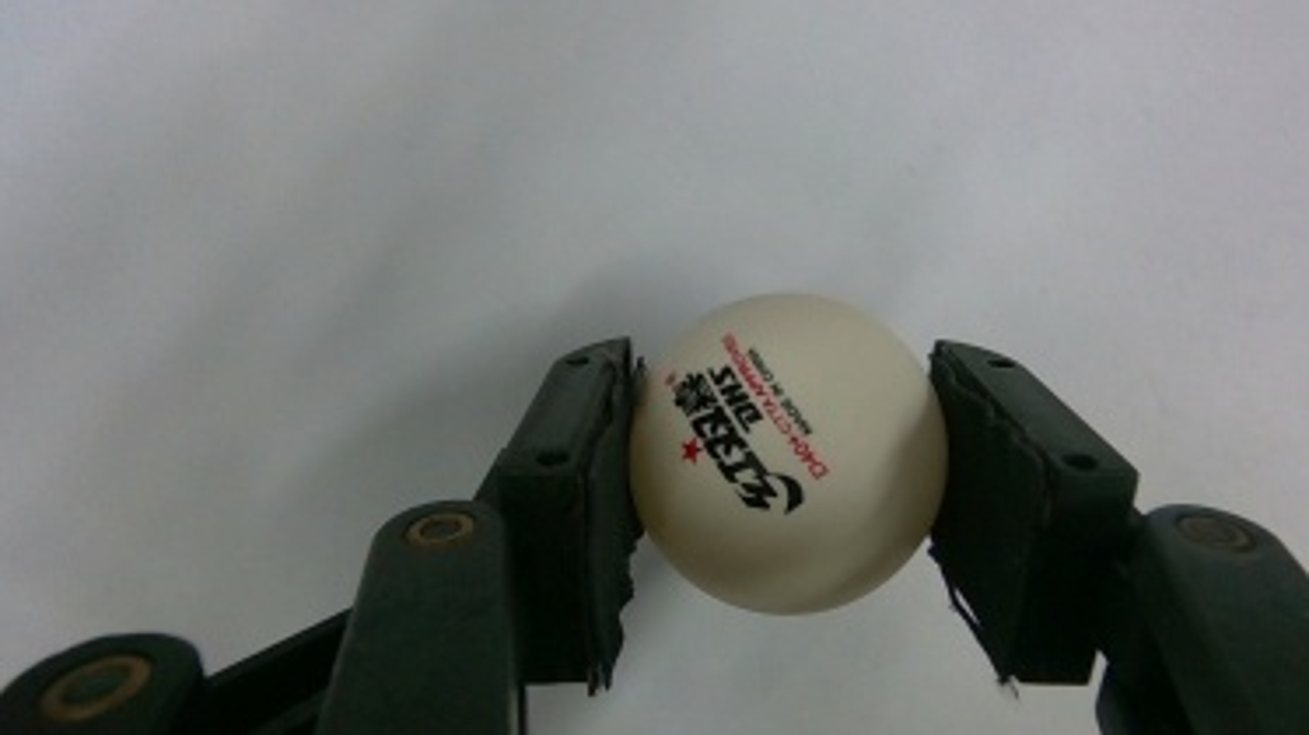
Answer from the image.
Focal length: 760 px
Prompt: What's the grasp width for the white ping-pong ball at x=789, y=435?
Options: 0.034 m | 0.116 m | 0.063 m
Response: 0.034 m

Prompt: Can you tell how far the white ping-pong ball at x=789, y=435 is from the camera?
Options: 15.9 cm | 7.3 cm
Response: 7.3 cm

